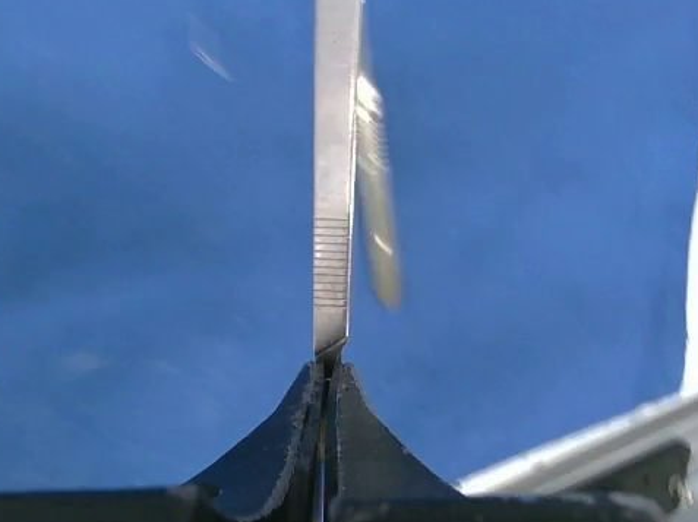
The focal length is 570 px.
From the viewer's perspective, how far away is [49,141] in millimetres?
185

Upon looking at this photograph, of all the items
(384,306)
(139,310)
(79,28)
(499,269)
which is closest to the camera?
(79,28)

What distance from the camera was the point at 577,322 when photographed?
32.9 cm

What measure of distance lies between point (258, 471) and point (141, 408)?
0.169 meters

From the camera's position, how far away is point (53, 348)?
0.209 m

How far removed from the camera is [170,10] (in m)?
0.189

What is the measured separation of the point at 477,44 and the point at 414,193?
2.67 inches

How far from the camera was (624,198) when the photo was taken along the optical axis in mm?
314

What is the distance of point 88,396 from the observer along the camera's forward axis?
0.721ft

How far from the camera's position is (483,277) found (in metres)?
0.286

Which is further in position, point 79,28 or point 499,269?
point 499,269

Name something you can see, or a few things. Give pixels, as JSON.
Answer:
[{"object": "thin steel instrument", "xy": [335, 144]}]

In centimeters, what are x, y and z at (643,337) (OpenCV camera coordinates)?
(18.6, 4.8, 35.3)

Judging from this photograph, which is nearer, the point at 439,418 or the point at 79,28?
the point at 79,28

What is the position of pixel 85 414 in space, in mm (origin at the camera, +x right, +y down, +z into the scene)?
(-102, 60, 221)

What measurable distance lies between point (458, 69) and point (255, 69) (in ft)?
0.290

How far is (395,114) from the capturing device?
0.770 ft

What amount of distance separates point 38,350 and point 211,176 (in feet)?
0.291
